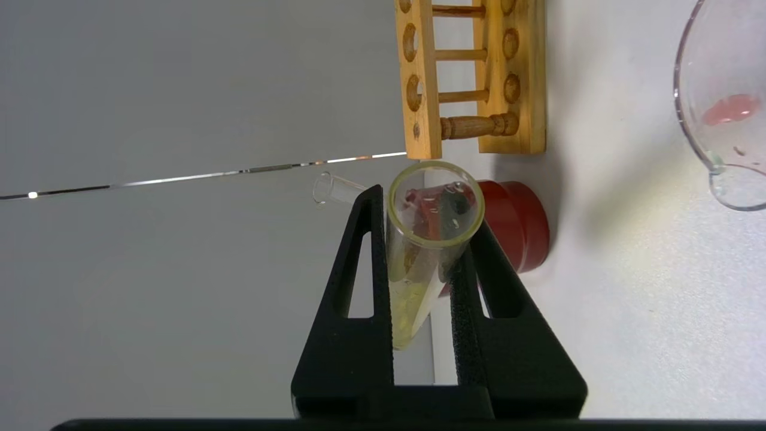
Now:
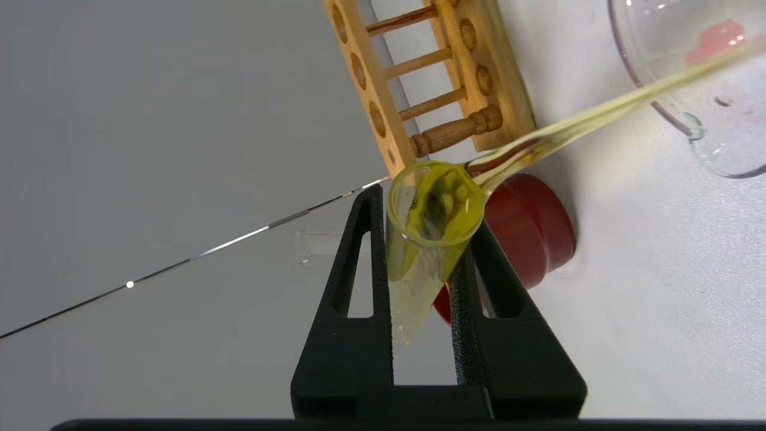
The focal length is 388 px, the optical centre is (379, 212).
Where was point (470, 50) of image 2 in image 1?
[507, 58]
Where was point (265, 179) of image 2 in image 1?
[257, 123]
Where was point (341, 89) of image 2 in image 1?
[355, 58]
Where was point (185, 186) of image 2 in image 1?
[173, 106]
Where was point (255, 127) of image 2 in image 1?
[262, 69]
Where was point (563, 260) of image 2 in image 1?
[536, 263]
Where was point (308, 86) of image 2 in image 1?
[325, 45]
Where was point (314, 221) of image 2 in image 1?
[295, 178]
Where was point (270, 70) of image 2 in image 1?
[292, 18]
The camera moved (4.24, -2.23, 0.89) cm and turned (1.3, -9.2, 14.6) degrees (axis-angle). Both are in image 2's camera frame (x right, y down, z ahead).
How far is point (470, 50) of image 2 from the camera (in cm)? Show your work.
Same point in image 1: (507, 58)
Lens distortion: small
With the camera's turn undone = (507, 58) rotated by (-1.3, 9.2, -14.6) degrees = (533, 22)
Shift in x = 533 - 470 = 63 px
Pixels from centre = 533 - 379 = 154 px
Depth = (focal length * move right - pixels from centre * move ahead) / shift = (388 * 4.24 - 154 * 0.89) / 63 = (1645.12 - 137.06) / 63 = 1508.06 / 63 = 23.9 cm
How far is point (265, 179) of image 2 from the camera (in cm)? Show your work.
Same point in image 1: (257, 123)
Lens distortion: small
With the camera's turn undone = (257, 123) rotated by (-1.3, 9.2, -14.6) degrees = (306, 160)
Shift in x = 306 - 265 = 41 px
Pixels from centre = 306 - 379 = -73 px
Depth = (focal length * move right - pixels from centre * move ahead) / shift = (388 * 4.24 - (-73) * 0.89) / 41 = (1645.12 - (-64.97)) / 41 = 1710.09 / 41 = 41.7 cm
